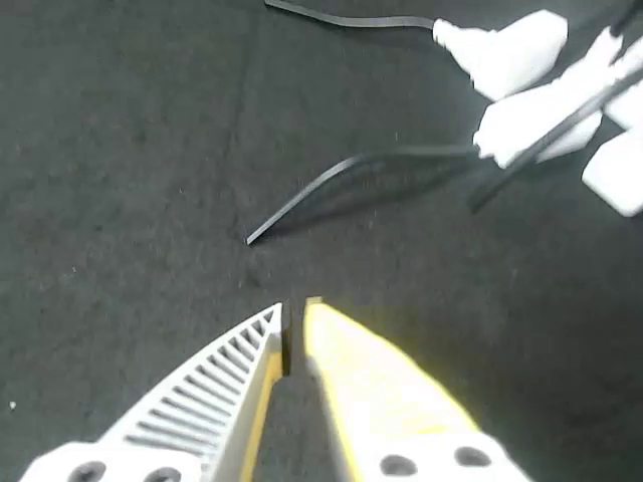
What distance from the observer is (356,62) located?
0.920ft

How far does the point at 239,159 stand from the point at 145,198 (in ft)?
0.18

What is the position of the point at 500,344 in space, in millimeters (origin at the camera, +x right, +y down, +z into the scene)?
(78, 45, 188)

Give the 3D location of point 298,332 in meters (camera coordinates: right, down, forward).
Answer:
(-0.005, 0.043, 0.198)

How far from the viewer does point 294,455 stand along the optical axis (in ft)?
0.57

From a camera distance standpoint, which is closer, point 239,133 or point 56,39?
point 239,133

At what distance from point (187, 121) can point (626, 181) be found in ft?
0.74

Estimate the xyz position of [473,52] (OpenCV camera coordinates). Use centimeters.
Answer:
(8.9, -10.0, 25.2)

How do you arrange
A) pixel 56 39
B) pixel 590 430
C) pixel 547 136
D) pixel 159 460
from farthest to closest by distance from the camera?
pixel 56 39 > pixel 547 136 > pixel 590 430 > pixel 159 460

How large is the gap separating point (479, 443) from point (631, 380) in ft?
0.47

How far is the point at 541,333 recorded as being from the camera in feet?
0.62

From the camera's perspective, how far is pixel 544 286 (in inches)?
7.82

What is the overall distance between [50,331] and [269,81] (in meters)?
0.18

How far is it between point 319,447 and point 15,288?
164 mm

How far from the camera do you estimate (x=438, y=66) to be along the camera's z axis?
272 mm

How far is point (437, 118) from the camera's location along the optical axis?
0.25 m

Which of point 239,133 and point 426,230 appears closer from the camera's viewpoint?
point 426,230

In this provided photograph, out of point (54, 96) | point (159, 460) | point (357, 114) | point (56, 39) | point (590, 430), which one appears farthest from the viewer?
point (56, 39)

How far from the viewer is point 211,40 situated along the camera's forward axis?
0.30 metres

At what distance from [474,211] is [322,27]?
0.539 feet

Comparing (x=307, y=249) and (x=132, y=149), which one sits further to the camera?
(x=132, y=149)

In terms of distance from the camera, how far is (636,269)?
0.20m

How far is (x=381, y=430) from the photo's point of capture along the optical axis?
0.08 meters
